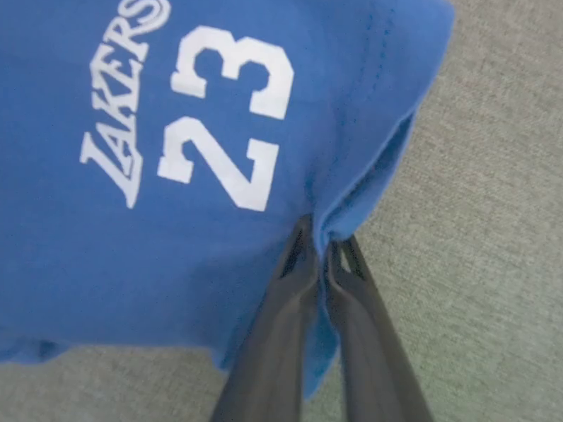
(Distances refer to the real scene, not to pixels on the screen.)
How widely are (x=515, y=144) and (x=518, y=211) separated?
20 mm

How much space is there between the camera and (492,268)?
0.098 metres

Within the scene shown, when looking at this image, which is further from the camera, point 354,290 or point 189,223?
point 189,223

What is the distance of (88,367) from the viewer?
107 mm

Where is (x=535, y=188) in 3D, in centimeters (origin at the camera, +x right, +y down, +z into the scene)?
(7.6, -0.7, 9.8)

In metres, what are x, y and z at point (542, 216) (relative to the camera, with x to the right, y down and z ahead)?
(0.078, 0.002, 0.098)

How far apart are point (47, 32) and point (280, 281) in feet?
0.316

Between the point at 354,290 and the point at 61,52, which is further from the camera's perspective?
the point at 61,52

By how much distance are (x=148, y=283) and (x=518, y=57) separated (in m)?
0.131

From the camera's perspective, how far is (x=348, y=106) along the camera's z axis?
9.4 centimetres

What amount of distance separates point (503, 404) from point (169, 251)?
104 millimetres

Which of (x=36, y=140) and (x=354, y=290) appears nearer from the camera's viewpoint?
(x=354, y=290)

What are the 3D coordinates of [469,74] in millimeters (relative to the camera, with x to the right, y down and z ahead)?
(58, -42, 101)

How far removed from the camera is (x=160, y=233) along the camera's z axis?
10.2cm

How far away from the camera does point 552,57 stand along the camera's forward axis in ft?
0.330

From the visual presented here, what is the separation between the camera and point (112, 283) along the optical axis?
103 mm

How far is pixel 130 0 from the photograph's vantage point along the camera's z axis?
0.099 m

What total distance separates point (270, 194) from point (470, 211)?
0.059 meters

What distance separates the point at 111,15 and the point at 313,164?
0.234ft

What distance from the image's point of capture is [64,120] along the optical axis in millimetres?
101

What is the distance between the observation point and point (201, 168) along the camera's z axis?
0.324ft
